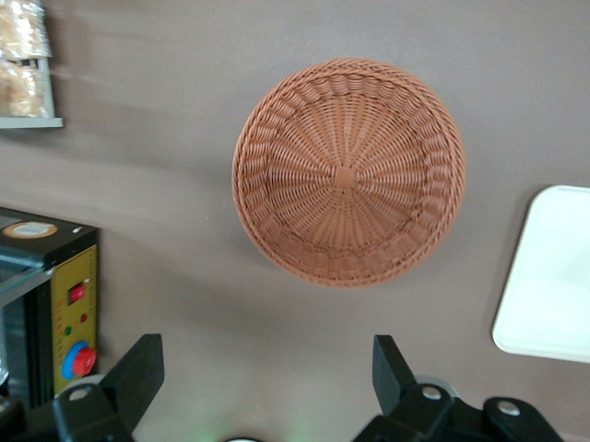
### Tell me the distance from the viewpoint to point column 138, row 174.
about 53.2 centimeters

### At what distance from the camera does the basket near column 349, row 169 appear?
about 48.2 centimeters

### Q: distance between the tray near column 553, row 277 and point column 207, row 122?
about 54.8 centimeters

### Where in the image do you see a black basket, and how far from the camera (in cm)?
I don't see a black basket.

